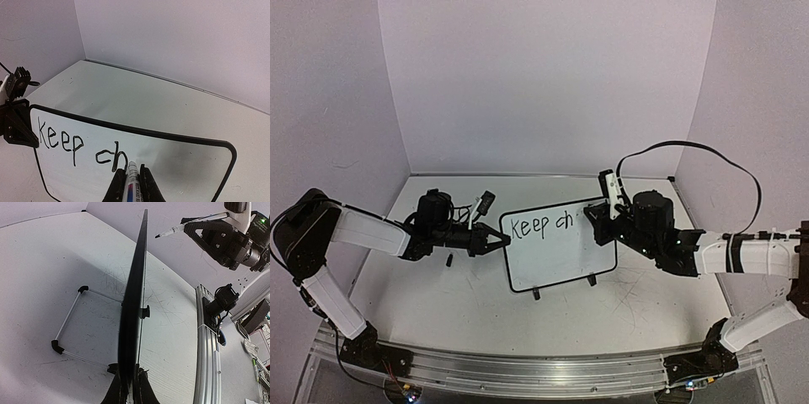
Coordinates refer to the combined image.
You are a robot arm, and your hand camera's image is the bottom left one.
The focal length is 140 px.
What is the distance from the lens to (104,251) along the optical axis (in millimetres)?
463

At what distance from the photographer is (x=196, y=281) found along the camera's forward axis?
69.0cm

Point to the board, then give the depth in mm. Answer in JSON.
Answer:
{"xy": [133, 307], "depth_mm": 63}

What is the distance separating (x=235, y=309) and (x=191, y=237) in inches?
30.47

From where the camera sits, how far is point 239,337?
2.150 feet

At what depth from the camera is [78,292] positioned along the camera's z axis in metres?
0.299

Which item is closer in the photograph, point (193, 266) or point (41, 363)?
point (41, 363)

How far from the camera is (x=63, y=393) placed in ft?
0.536

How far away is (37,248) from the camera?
312mm

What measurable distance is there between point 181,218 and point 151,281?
0.359 meters

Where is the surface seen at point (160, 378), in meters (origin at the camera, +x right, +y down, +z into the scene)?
(0.059, 0.163, 0.263)

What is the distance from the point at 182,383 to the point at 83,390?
0.730 feet

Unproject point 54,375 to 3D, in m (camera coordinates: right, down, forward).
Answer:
(-0.115, 0.113, 0.174)

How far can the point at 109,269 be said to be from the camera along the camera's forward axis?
1.347ft

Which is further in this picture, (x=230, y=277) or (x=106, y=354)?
(x=230, y=277)

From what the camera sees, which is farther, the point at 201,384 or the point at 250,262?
the point at 201,384

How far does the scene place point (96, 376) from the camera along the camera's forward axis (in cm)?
20.8

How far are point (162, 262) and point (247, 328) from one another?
0.844 m
